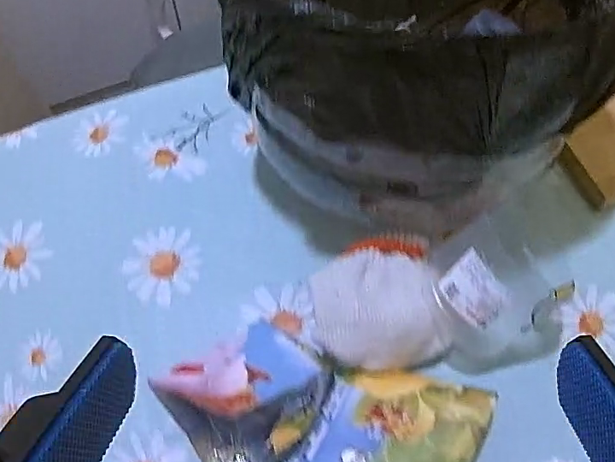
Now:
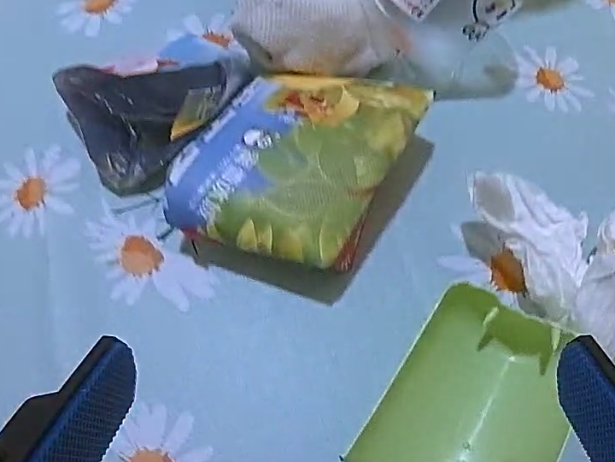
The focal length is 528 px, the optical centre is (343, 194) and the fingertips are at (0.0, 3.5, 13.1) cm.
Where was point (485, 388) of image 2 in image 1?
out of view
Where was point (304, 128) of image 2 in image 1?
[391, 446]
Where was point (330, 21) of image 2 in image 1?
[403, 333]
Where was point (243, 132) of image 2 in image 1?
[340, 451]
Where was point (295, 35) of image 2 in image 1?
[372, 349]
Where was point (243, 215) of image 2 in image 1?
out of view
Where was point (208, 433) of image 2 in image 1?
out of view
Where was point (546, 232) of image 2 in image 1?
out of view
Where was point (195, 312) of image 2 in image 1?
out of view
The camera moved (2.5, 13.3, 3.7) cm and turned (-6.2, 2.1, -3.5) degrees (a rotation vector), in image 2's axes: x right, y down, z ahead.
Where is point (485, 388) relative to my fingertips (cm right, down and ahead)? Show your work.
In image 1: out of view, so can't triangulate
Estimated depth ≈ 20.4 cm
Right of the camera ≈ 5.9 cm
Down from the camera ≈ 8.1 cm
From the fingertips = (right, down, depth) − fingertips = (5.9, 8.1, 20.4) − (0.0, 3.5, 13.1) = (5.9, 4.6, 7.3) cm
Would closing now pinch that exact spot? no
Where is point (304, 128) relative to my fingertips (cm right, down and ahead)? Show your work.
In image 1: (391, 446)
Lens distortion: too large to triangulate
Estimated depth ≈ 22.8 cm
Right of the camera = (x − centre x) × depth ÷ focal length = (304 − 343) × 22.8 ÷ 528 = -1.7 cm
Down from the camera = (y − centre y) × depth ÷ focal length = (128 − 194) × 22.8 ÷ 528 = -2.9 cm
From the fingertips = (right, down, depth) − fingertips = (-1.7, -2.9, 22.8) − (0.0, 3.5, 13.1) = (-1.7, -6.4, 9.7) cm
Would closing now pinch that exact spot? no
